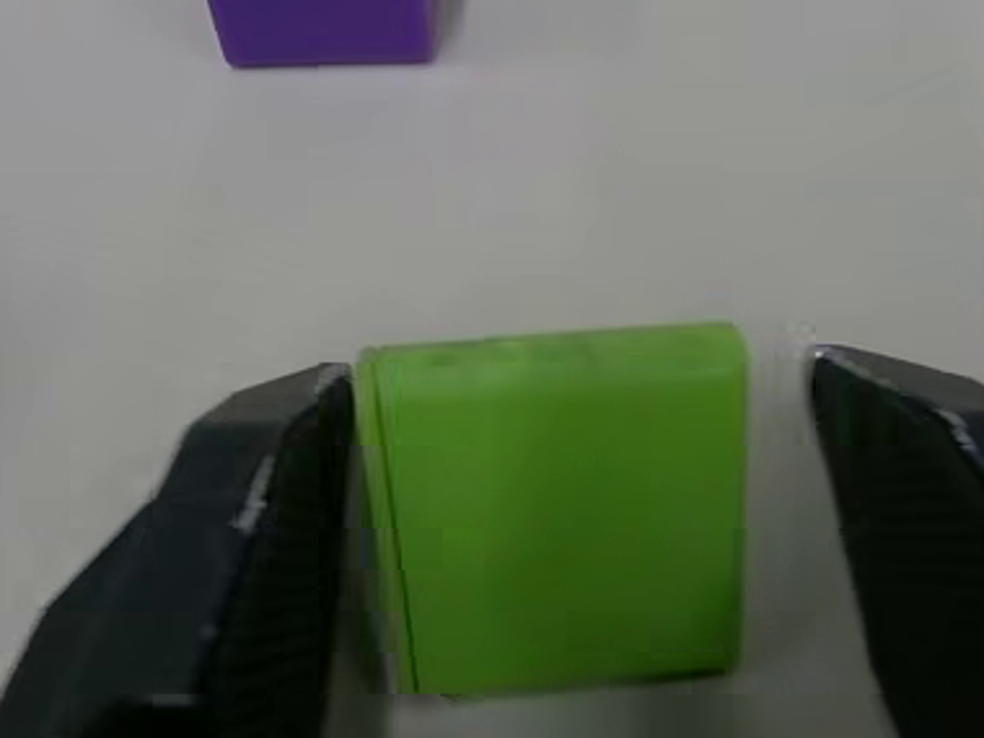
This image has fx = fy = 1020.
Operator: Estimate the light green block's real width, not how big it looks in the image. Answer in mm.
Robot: About 33 mm, judging by the image.
